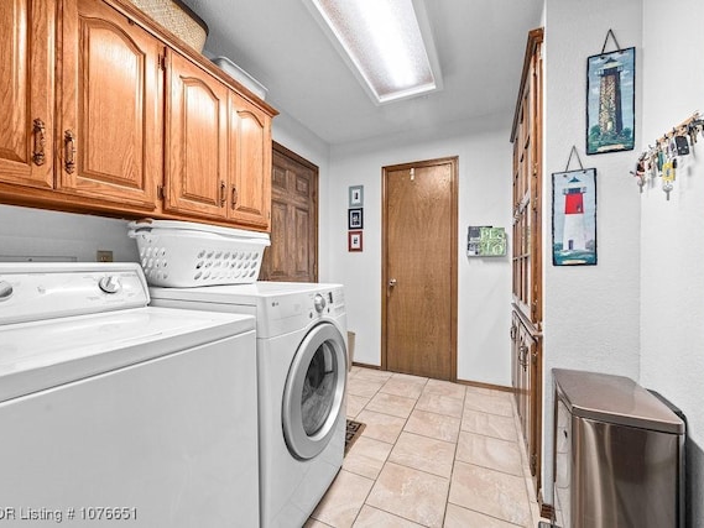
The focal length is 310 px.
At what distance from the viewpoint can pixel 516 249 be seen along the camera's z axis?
8.00 feet

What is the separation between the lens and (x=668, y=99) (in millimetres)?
1114

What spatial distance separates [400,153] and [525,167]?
1508 mm

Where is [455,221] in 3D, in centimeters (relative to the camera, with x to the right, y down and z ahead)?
(99, -41, 302)

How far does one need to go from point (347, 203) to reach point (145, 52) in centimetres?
237

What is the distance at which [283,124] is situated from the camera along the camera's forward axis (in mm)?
2776

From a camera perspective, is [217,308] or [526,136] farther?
[526,136]

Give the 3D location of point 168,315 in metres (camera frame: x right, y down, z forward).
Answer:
(-0.66, 0.19, 1.09)

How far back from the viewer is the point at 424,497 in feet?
5.03

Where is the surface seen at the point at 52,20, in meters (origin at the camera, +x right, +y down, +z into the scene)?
(-1.00, -0.81, 0.99)

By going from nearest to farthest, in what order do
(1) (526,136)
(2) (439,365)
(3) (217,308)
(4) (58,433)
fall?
(4) (58,433) < (3) (217,308) < (1) (526,136) < (2) (439,365)

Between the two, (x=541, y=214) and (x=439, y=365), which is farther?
(x=439, y=365)

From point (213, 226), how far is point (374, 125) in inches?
84.4

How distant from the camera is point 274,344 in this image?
1.10 metres

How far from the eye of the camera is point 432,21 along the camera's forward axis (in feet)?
5.72

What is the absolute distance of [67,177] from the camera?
1.04 meters

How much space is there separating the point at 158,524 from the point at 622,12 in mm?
2354

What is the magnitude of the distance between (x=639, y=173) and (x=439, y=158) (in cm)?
195

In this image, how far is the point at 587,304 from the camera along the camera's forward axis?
1369 millimetres

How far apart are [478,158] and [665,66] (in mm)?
1816

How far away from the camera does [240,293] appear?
1167 mm

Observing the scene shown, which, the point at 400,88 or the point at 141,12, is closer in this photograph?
the point at 141,12

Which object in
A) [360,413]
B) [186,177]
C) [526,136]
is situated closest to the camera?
[186,177]
